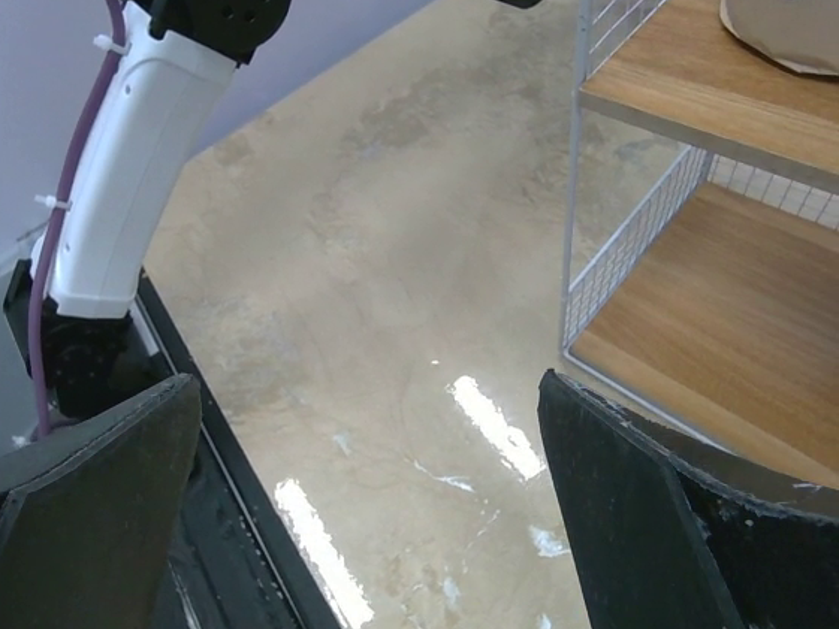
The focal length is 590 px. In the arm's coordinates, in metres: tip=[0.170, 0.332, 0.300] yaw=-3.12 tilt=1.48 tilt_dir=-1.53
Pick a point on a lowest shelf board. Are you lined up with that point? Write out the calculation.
Lowest shelf board: pixel (721, 327)
Where the gripper would land if it went straight down: (483, 585)
Gap right in the image ≈ 0.183 m
Gap up in the image ≈ 0.153 m
Image right, in the arm's axes = (cos(yaw), sin(yaw)) = (cos(-3.12), sin(-3.12)) = (-1.000, -0.022)
Image up, in the arm's axes = (-sin(yaw), cos(yaw)) = (0.022, -1.000)
Move = gap right × image right + gap up × image up = 0.183 × (-1.000, -0.022) + 0.153 × (0.022, -1.000) = (-0.180, -0.157) m
New position = tip + move = (0.170, 0.332) + (-0.180, -0.157) = (-0.010, 0.175) m
Distance to move = √((-0.180)² + (-0.157)²) = 0.239 m
Lined up (within 0.02 m)? 0.239 ≥ 0.02, so no
